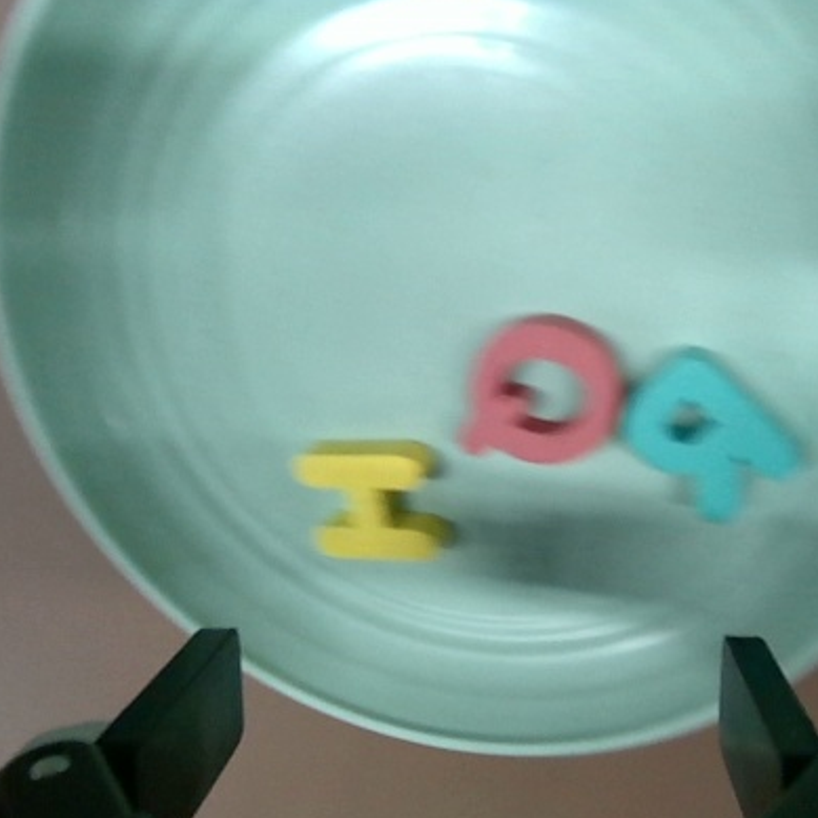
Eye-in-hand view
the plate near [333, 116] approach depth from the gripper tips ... 1.5 cm
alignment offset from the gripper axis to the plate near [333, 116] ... Left by 3.2 cm / up by 11.4 cm
